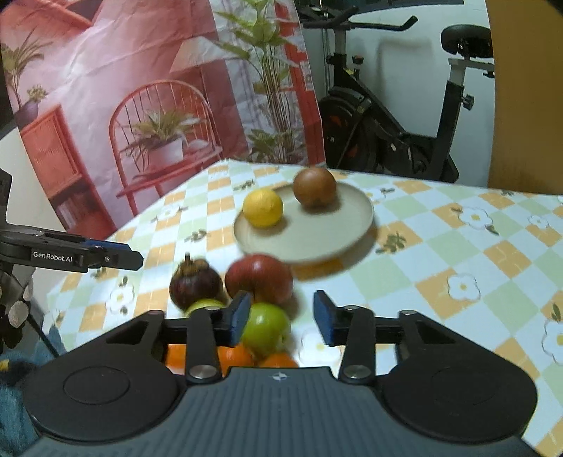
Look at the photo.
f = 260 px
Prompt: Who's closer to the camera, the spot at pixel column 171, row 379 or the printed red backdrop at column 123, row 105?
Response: the spot at pixel column 171, row 379

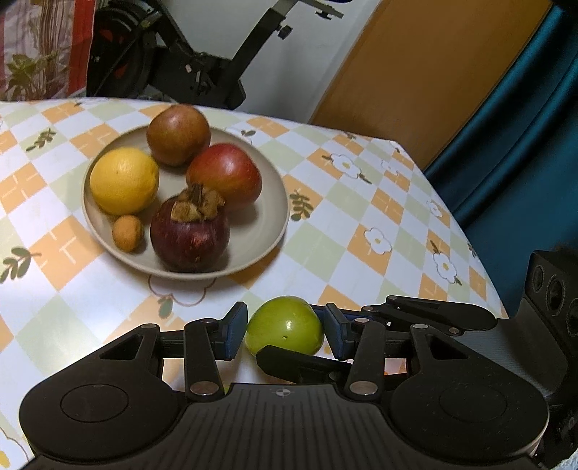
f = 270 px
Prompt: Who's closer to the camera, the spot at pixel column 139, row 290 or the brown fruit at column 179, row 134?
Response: the spot at pixel column 139, row 290

